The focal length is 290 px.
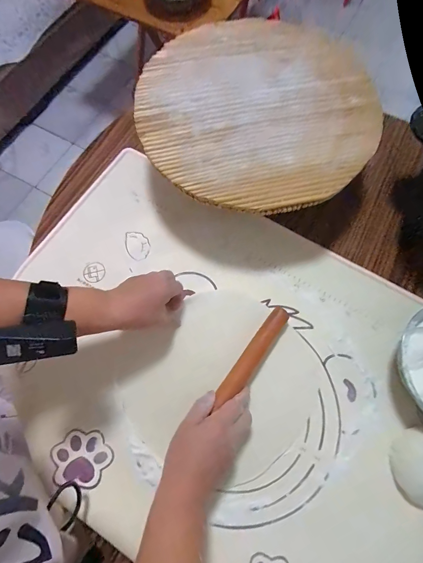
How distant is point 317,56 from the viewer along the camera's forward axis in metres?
0.467

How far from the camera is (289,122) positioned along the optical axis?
0.416 metres

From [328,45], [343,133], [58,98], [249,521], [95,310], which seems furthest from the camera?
[58,98]

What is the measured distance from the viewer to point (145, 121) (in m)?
0.415

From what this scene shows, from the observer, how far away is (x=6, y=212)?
1365 millimetres

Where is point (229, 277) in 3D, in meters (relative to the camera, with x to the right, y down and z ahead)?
(0.029, -0.007, 0.464)

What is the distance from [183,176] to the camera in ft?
1.283

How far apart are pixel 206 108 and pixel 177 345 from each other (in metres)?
0.355

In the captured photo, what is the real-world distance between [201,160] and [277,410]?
367mm

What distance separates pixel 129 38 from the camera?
1.430 metres

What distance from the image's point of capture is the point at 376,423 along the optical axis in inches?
15.29

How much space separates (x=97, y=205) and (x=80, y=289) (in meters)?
0.227

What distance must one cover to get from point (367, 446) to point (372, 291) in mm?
216

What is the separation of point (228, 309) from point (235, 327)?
31 mm

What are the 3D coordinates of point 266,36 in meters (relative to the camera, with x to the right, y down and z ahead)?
(0.089, -0.400, 0.465)

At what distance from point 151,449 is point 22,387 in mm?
196

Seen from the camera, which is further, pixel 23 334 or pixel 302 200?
pixel 302 200

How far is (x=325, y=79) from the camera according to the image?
44.2 cm

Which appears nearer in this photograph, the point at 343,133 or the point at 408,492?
the point at 408,492

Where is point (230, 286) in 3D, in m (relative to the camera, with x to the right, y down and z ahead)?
(0.031, 0.008, 0.461)

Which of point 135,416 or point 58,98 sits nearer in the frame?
point 135,416

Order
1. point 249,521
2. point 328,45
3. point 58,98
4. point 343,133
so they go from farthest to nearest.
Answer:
point 58,98
point 328,45
point 343,133
point 249,521

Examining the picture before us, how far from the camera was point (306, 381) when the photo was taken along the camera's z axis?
412 mm
